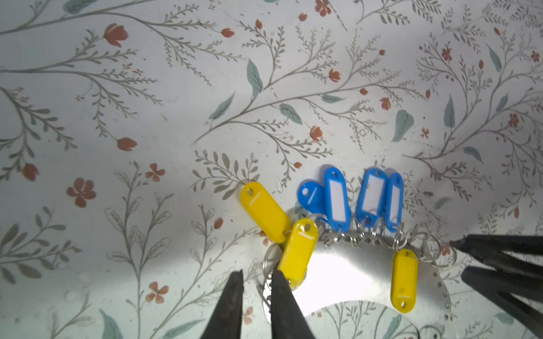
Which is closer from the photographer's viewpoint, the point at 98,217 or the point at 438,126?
the point at 98,217

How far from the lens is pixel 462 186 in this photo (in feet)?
0.695

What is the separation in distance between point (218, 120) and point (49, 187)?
0.116 m

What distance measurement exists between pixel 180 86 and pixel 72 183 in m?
0.093

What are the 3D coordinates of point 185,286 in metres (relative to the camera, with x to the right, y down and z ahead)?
(-0.060, 0.076, 0.135)

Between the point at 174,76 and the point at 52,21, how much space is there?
85 millimetres

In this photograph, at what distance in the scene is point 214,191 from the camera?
0.475 ft

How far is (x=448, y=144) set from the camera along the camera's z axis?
21.2 centimetres

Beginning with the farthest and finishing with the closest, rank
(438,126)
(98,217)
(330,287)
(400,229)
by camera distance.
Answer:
(438,126), (400,229), (330,287), (98,217)

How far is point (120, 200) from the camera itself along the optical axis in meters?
0.127

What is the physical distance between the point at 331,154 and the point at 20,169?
21.8 centimetres

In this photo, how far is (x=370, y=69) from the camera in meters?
0.193

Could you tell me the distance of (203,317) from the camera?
0.137 meters

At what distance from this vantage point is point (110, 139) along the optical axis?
0.128 metres

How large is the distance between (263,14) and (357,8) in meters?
0.094

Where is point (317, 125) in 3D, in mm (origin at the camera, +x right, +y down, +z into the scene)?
(38, -36, 173)

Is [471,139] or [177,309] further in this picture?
[471,139]

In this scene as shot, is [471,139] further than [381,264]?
Yes

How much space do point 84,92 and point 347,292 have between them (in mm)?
241

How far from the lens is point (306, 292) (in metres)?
0.159

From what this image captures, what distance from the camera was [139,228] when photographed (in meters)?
0.129

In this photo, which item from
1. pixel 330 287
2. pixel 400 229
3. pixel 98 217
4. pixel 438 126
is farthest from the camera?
pixel 438 126

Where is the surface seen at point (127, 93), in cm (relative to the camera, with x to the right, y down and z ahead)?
(-10.2, -5.0, 13.3)
